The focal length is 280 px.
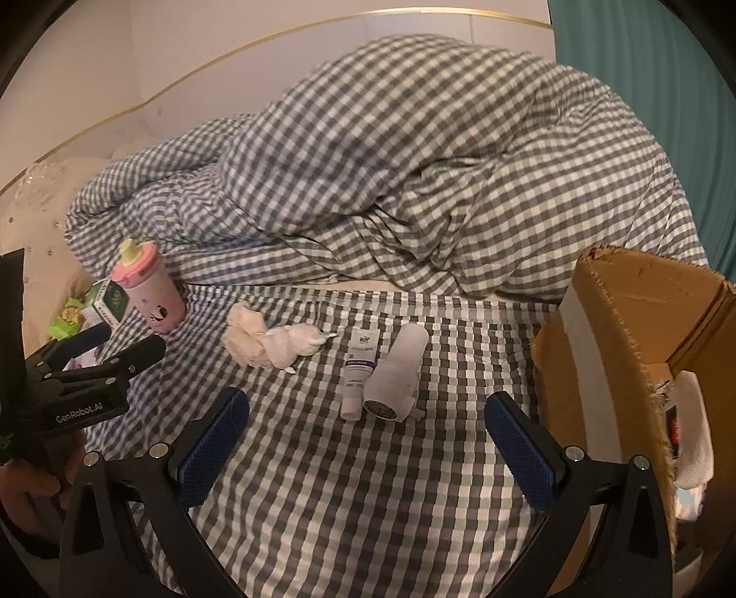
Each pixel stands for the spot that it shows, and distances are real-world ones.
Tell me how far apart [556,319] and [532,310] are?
125 millimetres

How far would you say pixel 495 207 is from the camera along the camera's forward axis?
0.263m

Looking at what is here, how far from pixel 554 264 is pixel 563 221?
48mm

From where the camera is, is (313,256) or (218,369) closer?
(218,369)

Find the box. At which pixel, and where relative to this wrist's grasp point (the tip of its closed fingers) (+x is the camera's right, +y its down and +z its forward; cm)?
(611,349), offset (12.9, -1.5, -2.0)

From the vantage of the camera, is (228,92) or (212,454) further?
(228,92)

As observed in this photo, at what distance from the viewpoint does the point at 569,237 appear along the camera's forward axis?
9.48 inches

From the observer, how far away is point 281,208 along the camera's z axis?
327 mm

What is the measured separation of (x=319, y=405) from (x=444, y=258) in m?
0.217

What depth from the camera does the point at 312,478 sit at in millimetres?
212

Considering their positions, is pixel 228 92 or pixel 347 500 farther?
pixel 228 92

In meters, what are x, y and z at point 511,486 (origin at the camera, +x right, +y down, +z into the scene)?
(0.119, 0.147, 0.180)

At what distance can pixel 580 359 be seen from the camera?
14.3 centimetres

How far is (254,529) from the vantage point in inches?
6.87

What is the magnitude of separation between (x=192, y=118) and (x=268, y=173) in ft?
4.348

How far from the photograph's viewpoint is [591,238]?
0.760 feet

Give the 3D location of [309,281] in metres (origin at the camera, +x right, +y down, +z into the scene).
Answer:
(-0.088, -0.041, 0.420)

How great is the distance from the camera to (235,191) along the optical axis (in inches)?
12.46
